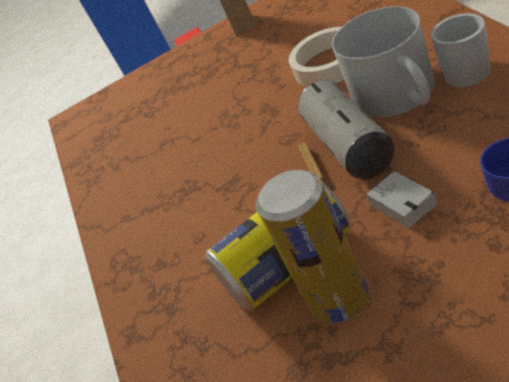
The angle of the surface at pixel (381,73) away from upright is 1 deg.
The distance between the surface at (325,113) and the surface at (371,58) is 7.3 centimeters.
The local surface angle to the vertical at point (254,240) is 69 deg.
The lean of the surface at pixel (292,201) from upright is 90 deg.
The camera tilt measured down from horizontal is 37 deg.
